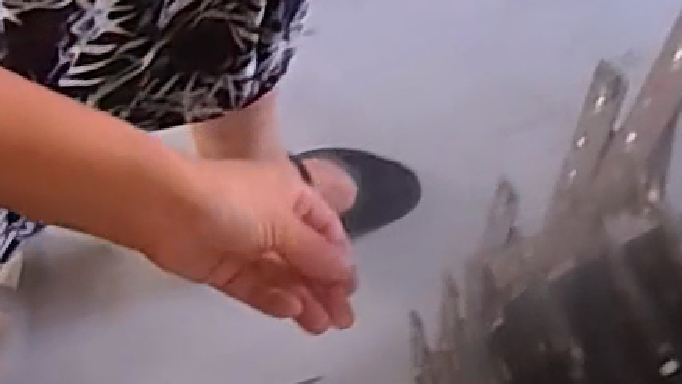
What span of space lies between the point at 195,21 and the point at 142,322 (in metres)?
0.418

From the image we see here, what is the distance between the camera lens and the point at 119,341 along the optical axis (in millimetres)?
880

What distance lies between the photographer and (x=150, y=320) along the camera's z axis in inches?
35.53

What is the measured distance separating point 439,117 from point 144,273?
0.355 meters

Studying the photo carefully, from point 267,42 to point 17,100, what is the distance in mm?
218

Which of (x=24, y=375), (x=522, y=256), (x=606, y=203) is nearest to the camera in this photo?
(x=606, y=203)

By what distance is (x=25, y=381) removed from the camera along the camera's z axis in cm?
83.6

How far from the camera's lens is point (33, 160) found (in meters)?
0.423

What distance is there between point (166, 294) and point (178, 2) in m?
0.445

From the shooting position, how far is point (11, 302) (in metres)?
0.849

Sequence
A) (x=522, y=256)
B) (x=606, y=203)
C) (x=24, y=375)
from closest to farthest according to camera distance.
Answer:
(x=606, y=203)
(x=522, y=256)
(x=24, y=375)

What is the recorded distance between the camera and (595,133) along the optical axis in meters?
0.489

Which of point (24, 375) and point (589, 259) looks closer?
point (589, 259)

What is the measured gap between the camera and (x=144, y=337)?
889 mm

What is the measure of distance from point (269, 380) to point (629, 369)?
411mm

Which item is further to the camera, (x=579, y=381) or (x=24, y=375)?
(x=24, y=375)

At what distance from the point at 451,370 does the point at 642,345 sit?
25.7 cm

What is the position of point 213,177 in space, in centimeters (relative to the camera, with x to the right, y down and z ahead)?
(-6.4, -0.7, 45.4)

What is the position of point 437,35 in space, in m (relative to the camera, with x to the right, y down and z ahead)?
(0.106, -0.176, 1.050)

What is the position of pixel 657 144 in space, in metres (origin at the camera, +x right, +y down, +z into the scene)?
(0.148, -0.023, 0.456)

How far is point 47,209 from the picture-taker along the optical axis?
438mm

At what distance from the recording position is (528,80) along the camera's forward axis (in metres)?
1.026
